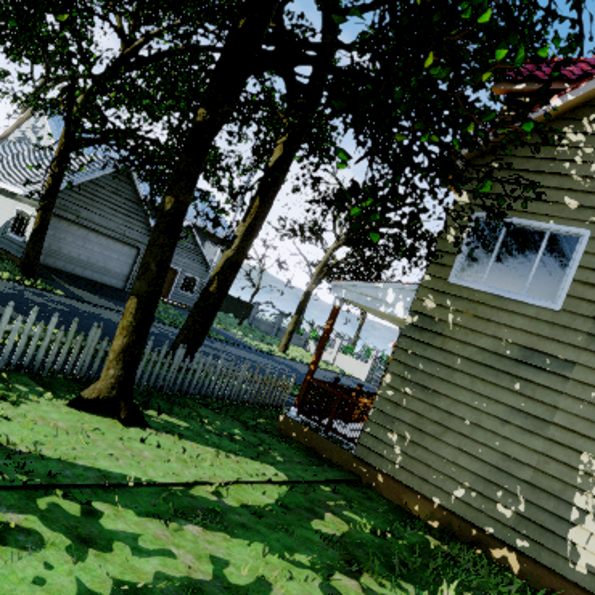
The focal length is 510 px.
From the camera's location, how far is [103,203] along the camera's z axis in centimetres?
2538

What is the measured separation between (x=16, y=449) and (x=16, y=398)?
5.90 ft

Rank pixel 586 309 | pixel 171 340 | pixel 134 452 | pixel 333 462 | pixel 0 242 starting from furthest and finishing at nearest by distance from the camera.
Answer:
pixel 0 242, pixel 171 340, pixel 333 462, pixel 586 309, pixel 134 452

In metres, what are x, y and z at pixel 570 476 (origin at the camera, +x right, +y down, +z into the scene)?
(4.07, 2.70, 7.63)

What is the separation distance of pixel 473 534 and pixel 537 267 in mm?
4549

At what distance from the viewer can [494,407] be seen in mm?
8534

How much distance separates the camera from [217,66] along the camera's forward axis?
7.72m

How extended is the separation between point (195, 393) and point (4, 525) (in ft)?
23.7

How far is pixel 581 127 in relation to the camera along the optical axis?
894 centimetres

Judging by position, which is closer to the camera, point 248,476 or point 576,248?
point 248,476

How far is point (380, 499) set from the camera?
29.5 ft

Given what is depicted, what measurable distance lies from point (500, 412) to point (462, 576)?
272 cm

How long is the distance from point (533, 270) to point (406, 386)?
2995mm

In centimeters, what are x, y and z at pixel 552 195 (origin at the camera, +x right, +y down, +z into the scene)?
(436, -172, 893)

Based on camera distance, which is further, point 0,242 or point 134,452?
point 0,242

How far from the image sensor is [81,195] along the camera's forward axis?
24505 mm

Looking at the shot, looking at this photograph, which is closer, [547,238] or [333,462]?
[547,238]

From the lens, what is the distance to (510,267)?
9.07 metres

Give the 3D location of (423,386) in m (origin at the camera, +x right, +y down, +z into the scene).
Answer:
(2.31, 1.66, 9.38)

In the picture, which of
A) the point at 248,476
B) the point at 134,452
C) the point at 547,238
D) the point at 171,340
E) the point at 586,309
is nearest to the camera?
the point at 134,452

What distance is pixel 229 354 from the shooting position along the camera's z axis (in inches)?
885

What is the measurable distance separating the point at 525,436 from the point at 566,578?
80.1 inches

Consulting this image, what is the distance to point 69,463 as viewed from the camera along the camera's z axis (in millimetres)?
5577
